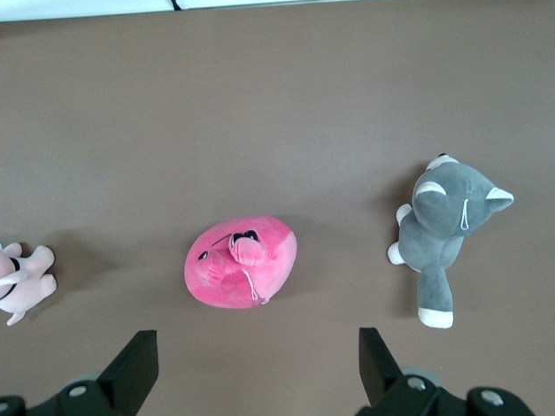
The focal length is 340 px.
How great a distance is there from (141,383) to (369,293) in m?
0.569

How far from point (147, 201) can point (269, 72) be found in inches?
12.91

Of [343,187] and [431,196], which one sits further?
[343,187]

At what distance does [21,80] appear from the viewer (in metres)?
0.630

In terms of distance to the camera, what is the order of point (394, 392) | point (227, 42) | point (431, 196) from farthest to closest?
point (227, 42)
point (431, 196)
point (394, 392)

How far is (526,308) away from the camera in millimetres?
643

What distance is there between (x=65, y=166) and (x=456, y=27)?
764 mm

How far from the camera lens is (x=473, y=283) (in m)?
0.641

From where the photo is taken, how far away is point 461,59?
2.032ft

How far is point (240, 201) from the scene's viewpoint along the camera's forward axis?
63.8 centimetres

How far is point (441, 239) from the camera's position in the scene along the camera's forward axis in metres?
0.532

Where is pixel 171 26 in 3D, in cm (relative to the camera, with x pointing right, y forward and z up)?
(-19.3, 62.2, 33.1)

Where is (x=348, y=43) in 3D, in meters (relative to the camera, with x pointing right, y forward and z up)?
(0.129, 0.621, 0.299)

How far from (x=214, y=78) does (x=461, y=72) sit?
0.452 meters

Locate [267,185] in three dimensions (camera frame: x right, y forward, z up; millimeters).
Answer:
(-18, 636, 42)

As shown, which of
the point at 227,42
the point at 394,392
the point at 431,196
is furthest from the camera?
the point at 227,42

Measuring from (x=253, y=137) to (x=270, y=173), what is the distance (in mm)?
72

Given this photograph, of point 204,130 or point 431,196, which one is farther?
point 204,130

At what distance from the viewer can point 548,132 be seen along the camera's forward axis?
0.624m

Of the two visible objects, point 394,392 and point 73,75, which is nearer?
point 394,392

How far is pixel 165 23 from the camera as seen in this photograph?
62.2 cm

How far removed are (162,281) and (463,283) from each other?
1.871ft

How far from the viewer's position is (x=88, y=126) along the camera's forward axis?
633 mm
